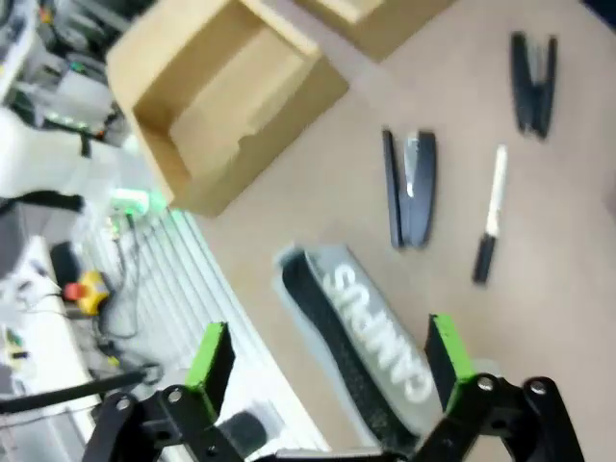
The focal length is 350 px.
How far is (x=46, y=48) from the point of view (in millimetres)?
1408

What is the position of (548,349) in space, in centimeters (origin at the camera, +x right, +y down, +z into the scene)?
(24.0, 11.2, 28.1)

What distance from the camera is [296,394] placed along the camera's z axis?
39.1 cm

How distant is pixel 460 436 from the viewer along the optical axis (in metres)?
0.07

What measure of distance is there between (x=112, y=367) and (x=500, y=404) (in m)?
0.84

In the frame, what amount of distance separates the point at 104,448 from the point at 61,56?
2.35 metres

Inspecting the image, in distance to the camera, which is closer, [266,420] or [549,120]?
[549,120]

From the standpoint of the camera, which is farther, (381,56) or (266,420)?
(266,420)

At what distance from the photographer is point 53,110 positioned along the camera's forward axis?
1752 millimetres

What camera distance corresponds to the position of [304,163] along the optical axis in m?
0.41

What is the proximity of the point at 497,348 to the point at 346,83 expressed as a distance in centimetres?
33.4

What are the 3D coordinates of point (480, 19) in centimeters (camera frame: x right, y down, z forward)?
(20.6, -26.1, 32.6)

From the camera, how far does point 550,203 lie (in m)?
0.29

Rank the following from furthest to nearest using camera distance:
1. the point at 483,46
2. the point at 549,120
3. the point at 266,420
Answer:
the point at 266,420, the point at 483,46, the point at 549,120

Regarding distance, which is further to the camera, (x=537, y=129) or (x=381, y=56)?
(x=381, y=56)

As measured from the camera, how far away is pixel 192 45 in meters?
0.41

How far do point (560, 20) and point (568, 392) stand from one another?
16.62 inches

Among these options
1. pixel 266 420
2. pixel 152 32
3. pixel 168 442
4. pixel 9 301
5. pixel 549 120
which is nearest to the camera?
pixel 168 442

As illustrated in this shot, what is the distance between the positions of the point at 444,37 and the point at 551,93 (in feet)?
0.47

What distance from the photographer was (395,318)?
349mm

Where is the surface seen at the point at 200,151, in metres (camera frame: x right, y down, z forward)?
(-0.155, -0.124, 0.477)

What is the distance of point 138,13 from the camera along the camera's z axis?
67.06 inches

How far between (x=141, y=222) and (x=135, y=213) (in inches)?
1.07
